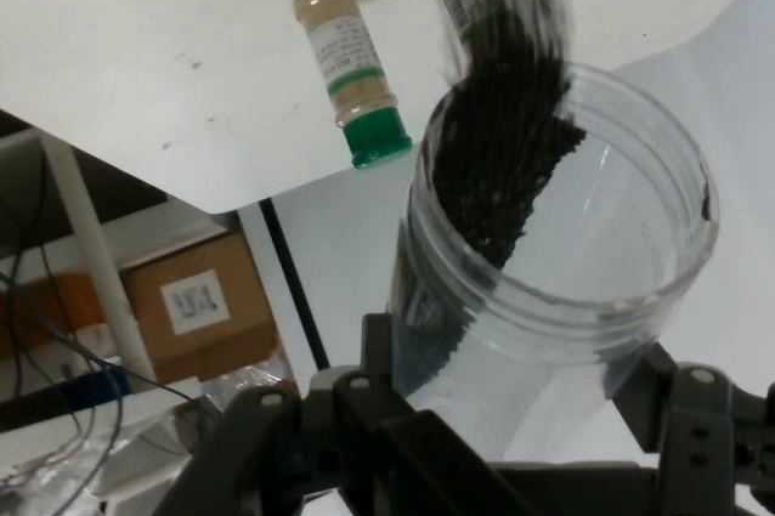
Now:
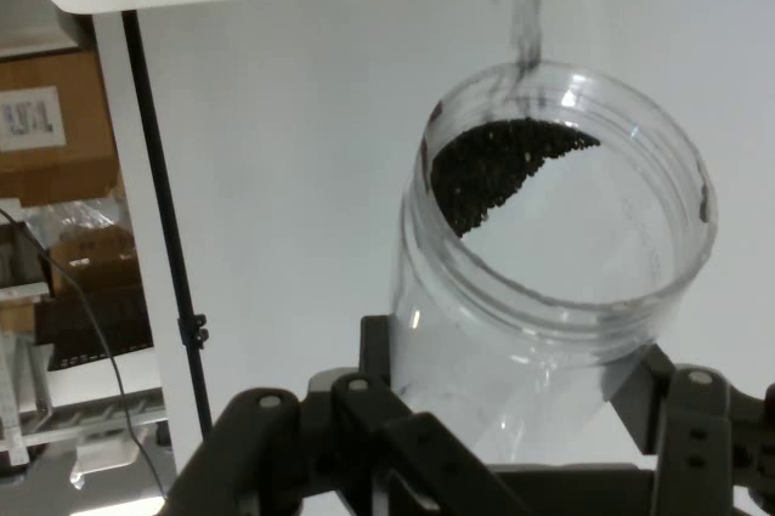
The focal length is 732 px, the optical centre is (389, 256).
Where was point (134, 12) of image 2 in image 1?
[269, 201]
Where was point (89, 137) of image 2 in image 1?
[248, 307]
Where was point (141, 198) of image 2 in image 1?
[300, 354]
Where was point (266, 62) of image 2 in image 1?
[388, 208]
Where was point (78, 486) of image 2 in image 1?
out of view
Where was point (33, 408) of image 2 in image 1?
out of view
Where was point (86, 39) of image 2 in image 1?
[233, 223]
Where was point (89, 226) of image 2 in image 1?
[259, 386]
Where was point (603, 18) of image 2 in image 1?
[703, 92]
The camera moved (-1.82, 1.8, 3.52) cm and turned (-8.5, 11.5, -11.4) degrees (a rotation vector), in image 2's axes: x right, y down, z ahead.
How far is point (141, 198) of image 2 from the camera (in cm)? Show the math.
In image 1: (300, 354)
Lens distortion: small
Corrected for the turn = (300, 354) rotated by (8.5, -11.5, 11.4) degrees = (139, 212)
Disparity in y = 212 − 198 = 14 px
Pixels from centre = 212 − 256 = -44 px
Depth = (focal length × move down − pixels from centre × move ahead) / disparity = (732 × 1.8 − (-44) × 3.52) / 14 = (1317.6 − (-154.88)) / 14 = 1472.48 / 14 = 105.2 cm
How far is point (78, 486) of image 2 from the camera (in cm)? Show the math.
In image 1: out of view, so can't triangulate
Depth by eye ≈ 323.6 cm
